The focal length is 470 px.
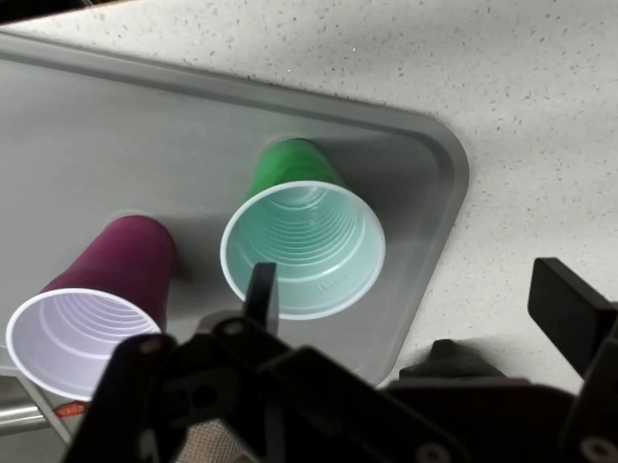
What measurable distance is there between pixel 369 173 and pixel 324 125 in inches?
2.13

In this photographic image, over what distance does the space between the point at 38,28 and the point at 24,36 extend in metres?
0.011

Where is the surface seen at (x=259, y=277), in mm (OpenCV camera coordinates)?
(-15, 14, 145)

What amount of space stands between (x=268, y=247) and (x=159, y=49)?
153mm

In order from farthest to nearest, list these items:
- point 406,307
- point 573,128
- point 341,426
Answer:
1. point 406,307
2. point 573,128
3. point 341,426

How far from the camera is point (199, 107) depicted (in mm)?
337

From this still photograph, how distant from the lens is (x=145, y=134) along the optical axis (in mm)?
345

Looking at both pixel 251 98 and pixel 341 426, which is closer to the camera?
pixel 341 426

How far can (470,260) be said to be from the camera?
1.399 ft

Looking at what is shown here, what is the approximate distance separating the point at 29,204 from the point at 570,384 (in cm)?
56.6

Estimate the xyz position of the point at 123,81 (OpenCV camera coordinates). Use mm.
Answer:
(-128, -103, 324)

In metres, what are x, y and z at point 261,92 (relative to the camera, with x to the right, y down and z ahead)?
(-0.033, -0.096, 0.323)

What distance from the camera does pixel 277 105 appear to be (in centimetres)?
32.9

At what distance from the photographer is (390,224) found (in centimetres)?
39.7

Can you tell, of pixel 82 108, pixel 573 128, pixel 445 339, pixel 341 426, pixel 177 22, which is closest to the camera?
pixel 341 426

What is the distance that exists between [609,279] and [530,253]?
0.305ft

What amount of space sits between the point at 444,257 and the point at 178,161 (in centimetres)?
24.3

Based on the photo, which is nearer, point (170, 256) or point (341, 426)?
point (341, 426)

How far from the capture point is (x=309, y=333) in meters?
0.455

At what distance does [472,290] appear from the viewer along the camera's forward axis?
445 mm

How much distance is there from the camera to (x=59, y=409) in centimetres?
48.9

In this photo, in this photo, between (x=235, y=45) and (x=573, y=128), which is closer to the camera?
(x=235, y=45)

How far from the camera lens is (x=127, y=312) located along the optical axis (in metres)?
0.353
